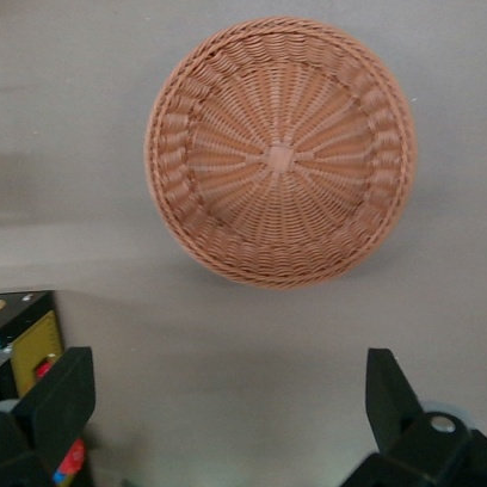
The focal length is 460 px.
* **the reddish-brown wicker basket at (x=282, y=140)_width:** 28.9 cm
